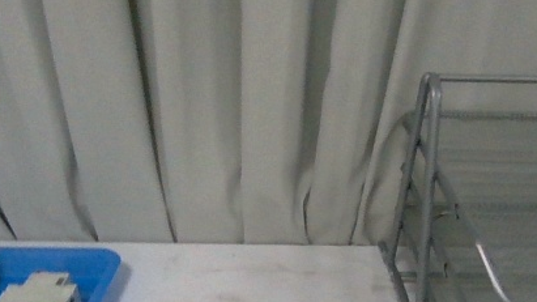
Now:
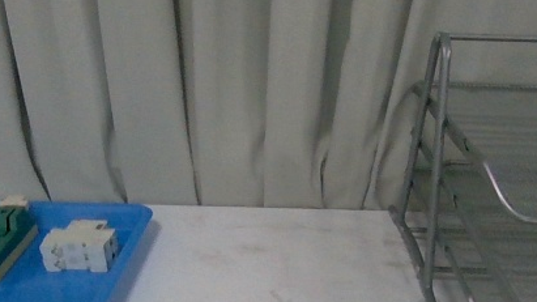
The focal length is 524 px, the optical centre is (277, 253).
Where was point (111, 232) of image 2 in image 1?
[73, 288]
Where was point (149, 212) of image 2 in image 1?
[117, 258]
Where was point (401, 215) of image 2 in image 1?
[391, 254]
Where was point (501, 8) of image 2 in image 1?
[499, 34]
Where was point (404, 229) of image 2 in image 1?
[394, 273]
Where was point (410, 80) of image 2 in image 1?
[400, 111]
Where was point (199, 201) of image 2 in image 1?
[174, 239]
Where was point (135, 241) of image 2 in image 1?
[99, 295]
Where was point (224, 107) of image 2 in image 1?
[194, 144]
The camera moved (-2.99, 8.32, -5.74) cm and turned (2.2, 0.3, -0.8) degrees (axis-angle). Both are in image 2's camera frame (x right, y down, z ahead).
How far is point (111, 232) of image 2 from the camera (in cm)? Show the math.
In image 1: (73, 288)
Lens distortion: small
Without the rotation = (73, 288) rotated by (-2.2, -0.3, 0.8) degrees = (69, 305)
Parallax in y = 305 - 232 = 73 px
Pixels from centre = 305 - 253 = 52 px
Depth = (focal length * move down - pixels from centre * move ahead) / parallax = (524 * 8.32 - 52 * (-5.74)) / 73 = (4359.68 - (-298.48)) / 73 = 4658.16 / 73 = 63.8 cm
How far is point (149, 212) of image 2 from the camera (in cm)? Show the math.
In image 1: (117, 258)
Lens distortion: small
Without the rotation = (117, 258) rotated by (-2.2, -0.3, 0.8) degrees = (114, 276)
Parallax in y = 276 - 212 = 64 px
Pixels from centre = 276 - 253 = 23 px
Depth = (focal length * move down - pixels from centre * move ahead) / parallax = (524 * 8.32 - 23 * (-5.74)) / 64 = (4359.68 - (-132.02)) / 64 = 4491.7 / 64 = 70.2 cm
